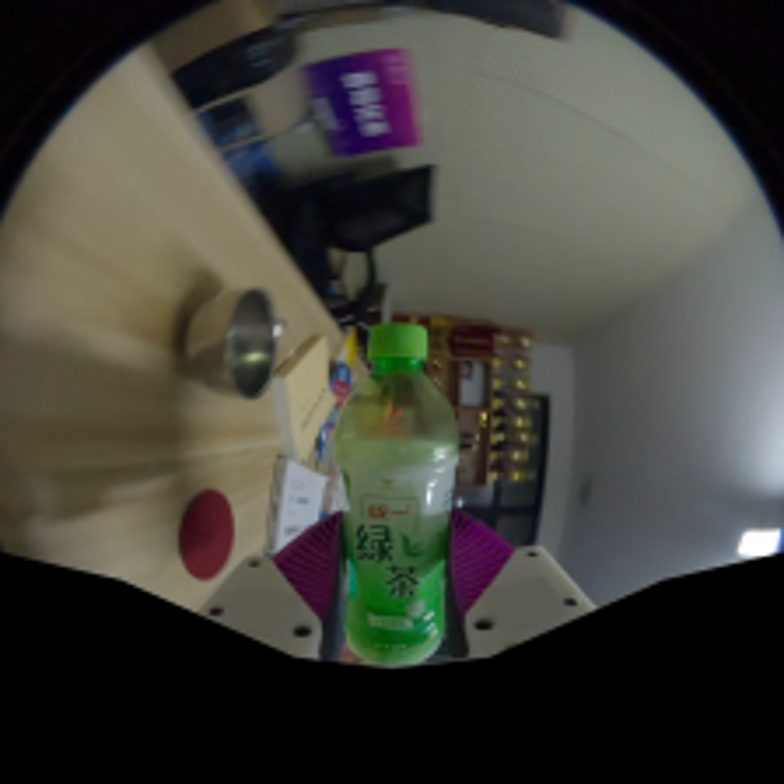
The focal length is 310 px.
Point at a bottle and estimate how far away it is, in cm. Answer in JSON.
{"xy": [397, 491], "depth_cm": 10.7}
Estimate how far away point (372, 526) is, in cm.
10.9
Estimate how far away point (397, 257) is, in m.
2.166
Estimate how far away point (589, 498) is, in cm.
286.5
